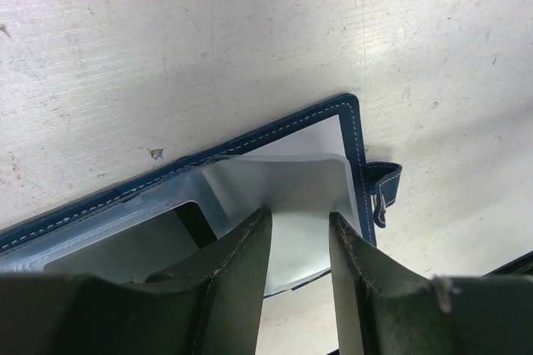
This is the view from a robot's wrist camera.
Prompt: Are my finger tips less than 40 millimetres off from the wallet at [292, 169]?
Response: yes

